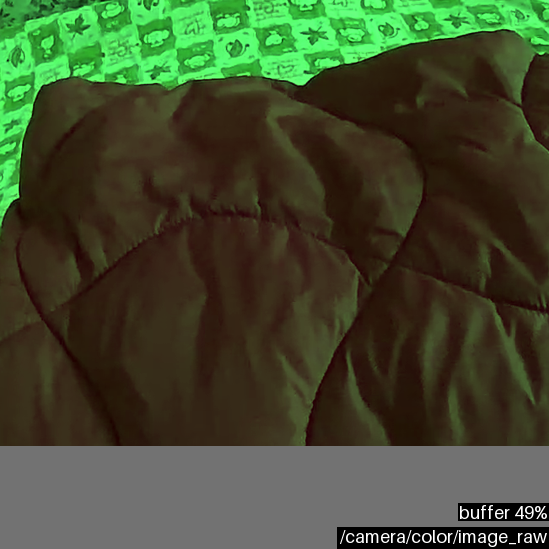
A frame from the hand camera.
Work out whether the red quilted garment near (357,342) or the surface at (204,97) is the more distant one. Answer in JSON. {"result": "surface at (204,97)"}
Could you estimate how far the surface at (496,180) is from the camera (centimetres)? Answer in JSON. {"result_cm": 20.2}
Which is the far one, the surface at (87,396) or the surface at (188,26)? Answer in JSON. {"result": "surface at (188,26)"}
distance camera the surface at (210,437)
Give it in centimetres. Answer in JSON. {"result_cm": 14.7}
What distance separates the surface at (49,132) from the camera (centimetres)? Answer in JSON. {"result_cm": 26.0}
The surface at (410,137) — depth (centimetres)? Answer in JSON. {"result_cm": 23.4}
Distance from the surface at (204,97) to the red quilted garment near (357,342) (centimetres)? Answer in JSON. {"result_cm": 16.3}
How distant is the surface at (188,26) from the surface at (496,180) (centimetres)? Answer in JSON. {"result_cm": 41.0}
